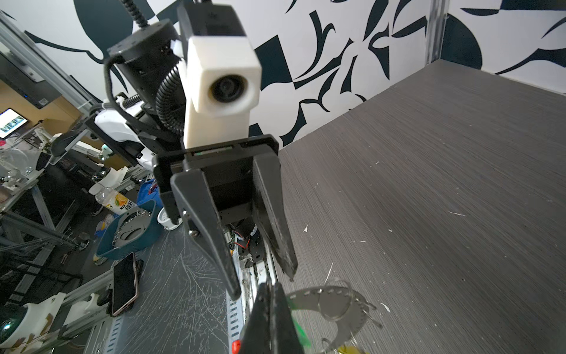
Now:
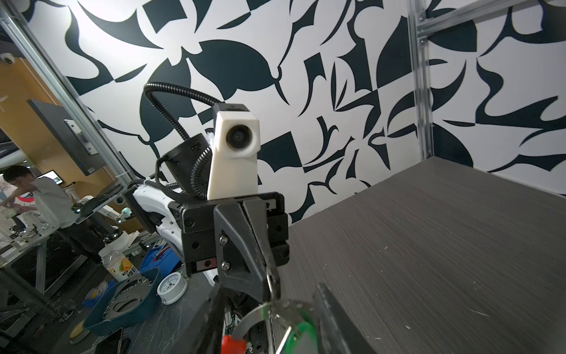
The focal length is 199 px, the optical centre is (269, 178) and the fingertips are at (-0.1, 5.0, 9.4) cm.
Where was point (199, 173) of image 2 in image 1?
[169, 96]
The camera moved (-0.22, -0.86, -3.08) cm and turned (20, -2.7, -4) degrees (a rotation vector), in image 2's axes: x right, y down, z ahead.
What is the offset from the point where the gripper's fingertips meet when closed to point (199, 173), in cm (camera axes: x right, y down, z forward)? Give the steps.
Match in image 1: (169, 96)
Lens distortion: small, but non-square pixels can throw off triangulation
Depth ≈ 22.8 cm
Right of the camera ≈ -8.1 cm
Down from the camera ≈ -0.7 cm
Offset = (right, down, depth) - fingertips = (-8.1, -0.7, 22.8) - (-0.1, 5.0, 9.4) = (-8.0, -5.7, 13.4) cm
Between the fingers? no
